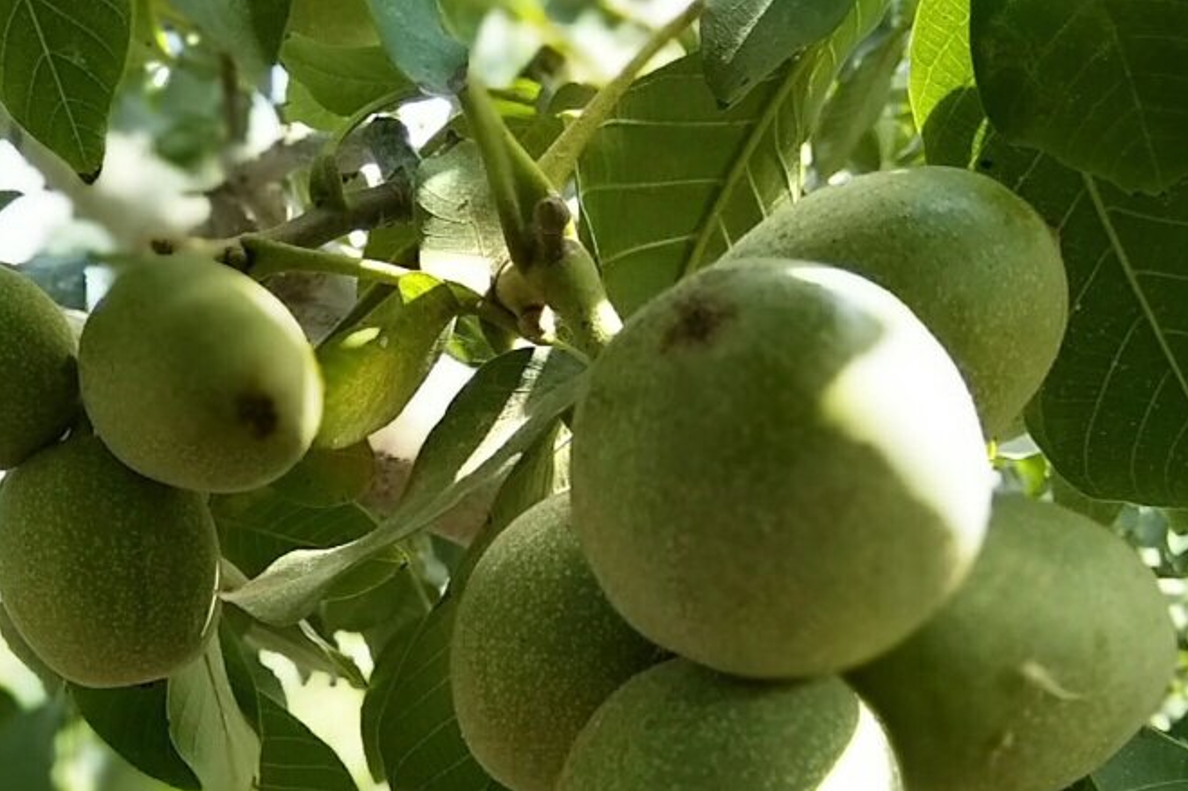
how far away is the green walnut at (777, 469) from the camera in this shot 286 millimeters
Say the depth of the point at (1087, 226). 382 millimeters
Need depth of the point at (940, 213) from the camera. 330 millimeters
